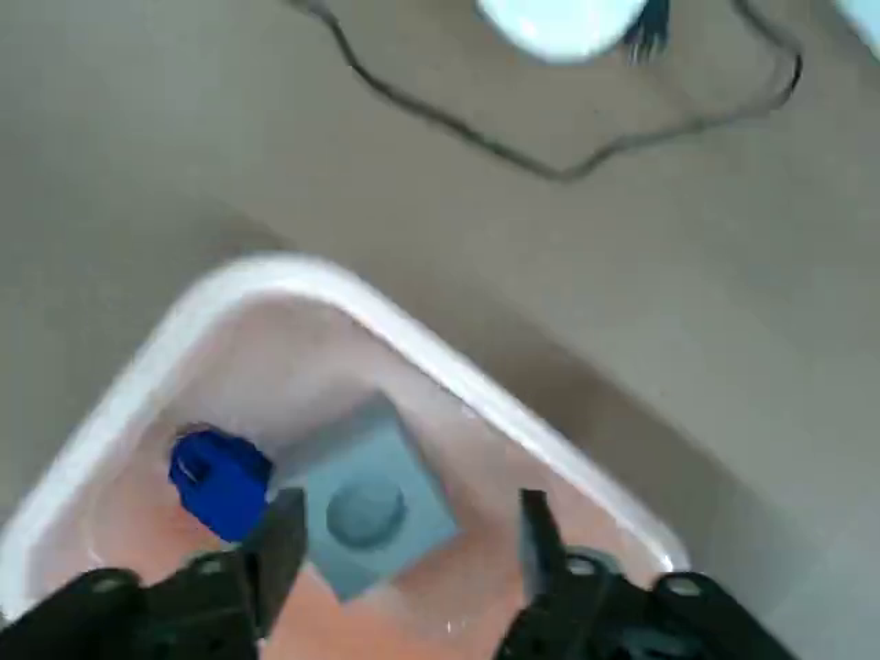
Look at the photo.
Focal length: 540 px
required lateral move for the irregular blue toy = Left.
sensor-to-irregular blue toy distance = 13 inches.
